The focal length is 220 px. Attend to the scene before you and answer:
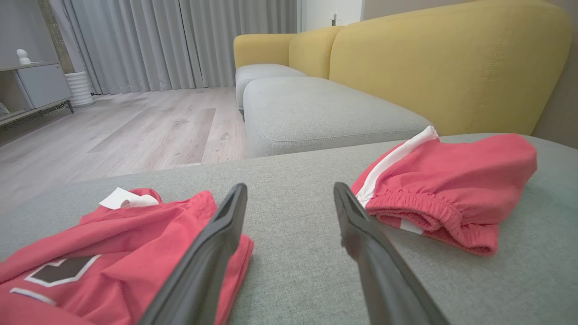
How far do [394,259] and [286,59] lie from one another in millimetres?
2739

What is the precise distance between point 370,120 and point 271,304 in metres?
0.592

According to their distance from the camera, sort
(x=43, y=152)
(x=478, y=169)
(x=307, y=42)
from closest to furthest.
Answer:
(x=478, y=169) → (x=43, y=152) → (x=307, y=42)

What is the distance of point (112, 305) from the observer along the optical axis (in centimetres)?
12.8

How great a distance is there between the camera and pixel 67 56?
2.182 meters

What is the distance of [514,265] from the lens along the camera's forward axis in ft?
0.587

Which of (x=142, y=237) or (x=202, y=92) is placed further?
(x=202, y=92)

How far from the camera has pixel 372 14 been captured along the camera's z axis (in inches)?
57.88

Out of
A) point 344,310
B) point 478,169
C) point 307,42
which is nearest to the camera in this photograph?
point 344,310

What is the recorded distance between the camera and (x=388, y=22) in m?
0.937

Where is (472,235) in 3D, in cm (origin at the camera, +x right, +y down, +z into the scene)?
(15.5, 5.3, 18.1)

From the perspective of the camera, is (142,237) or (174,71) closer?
(142,237)

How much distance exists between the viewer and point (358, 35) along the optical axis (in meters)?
1.137

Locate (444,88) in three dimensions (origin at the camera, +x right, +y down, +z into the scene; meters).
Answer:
(0.484, -0.263, 0.670)

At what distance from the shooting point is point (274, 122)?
2.087 feet

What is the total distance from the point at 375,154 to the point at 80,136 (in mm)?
2024

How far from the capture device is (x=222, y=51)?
9.966 ft

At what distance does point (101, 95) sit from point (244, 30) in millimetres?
2124

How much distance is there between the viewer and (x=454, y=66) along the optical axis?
2.077 feet

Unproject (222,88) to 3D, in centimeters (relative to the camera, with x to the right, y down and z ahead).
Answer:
(-90.9, -115.9, 303.2)

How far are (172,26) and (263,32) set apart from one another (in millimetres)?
1175

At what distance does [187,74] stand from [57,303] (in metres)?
3.522

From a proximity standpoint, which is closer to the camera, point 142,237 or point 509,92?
point 142,237
